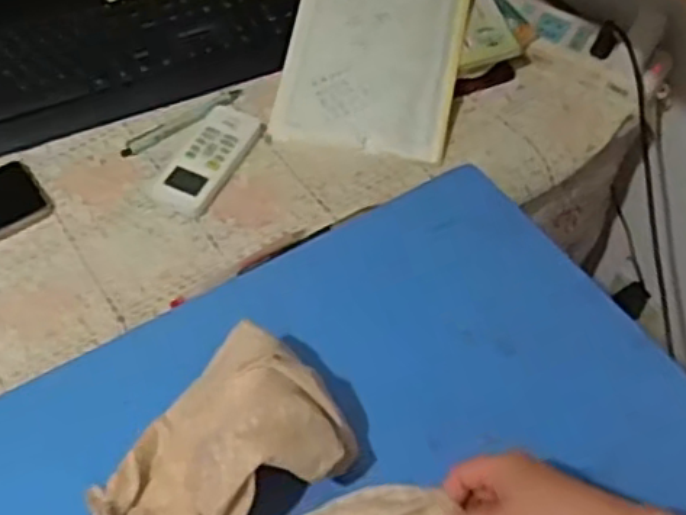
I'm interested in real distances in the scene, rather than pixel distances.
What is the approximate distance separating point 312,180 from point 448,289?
0.588 ft

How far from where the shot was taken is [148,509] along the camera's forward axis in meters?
0.600

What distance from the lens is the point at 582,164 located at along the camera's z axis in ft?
2.880

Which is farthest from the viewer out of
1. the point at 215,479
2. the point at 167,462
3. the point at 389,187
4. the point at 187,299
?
the point at 389,187

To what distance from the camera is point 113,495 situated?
0.594m

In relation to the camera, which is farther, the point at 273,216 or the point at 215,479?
the point at 273,216

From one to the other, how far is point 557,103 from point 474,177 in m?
0.157

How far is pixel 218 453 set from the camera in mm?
553

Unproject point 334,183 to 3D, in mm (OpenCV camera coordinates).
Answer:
(-9, -72, 824)

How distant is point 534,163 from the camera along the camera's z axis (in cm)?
86.3

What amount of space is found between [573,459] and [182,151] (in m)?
0.450

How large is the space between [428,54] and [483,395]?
36.5cm

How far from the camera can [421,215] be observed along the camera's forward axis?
0.790 metres

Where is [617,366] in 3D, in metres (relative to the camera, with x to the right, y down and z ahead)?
(0.215, 0.085, 0.685)

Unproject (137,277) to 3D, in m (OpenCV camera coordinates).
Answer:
(-0.186, 0.018, 0.765)

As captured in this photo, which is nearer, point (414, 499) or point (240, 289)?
point (414, 499)

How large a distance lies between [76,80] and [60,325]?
0.945 ft

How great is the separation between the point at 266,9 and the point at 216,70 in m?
0.095

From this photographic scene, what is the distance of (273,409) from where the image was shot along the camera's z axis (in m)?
0.559

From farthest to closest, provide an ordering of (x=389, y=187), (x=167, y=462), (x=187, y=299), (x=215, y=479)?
1. (x=389, y=187)
2. (x=187, y=299)
3. (x=167, y=462)
4. (x=215, y=479)

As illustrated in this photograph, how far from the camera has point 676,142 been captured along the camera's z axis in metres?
0.962

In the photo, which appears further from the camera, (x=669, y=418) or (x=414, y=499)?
(x=669, y=418)

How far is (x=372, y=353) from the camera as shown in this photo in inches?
29.14
